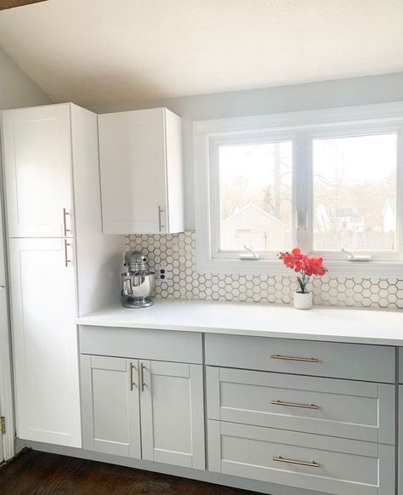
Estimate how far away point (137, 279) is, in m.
2.535
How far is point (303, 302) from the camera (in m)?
2.385
